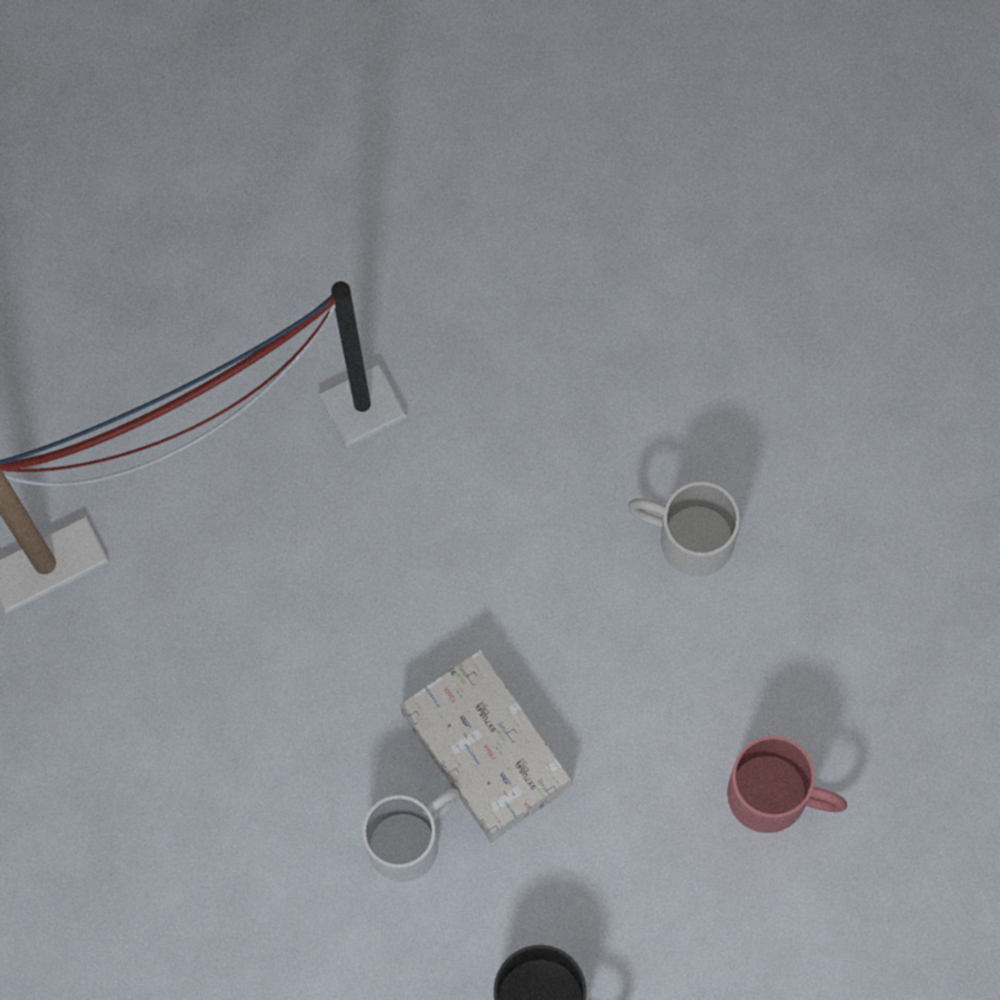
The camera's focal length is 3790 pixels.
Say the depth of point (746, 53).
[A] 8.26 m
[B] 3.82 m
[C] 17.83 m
[B]
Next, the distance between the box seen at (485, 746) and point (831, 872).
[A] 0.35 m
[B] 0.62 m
[A]
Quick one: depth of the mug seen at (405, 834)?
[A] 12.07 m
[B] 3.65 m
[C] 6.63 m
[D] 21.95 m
[B]
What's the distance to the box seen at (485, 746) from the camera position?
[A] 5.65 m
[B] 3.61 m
[B]
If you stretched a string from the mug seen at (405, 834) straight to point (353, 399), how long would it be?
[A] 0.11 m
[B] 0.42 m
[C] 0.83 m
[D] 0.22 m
[B]
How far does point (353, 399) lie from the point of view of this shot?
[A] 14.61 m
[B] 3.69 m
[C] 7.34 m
[B]
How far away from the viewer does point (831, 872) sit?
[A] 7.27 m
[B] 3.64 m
[B]
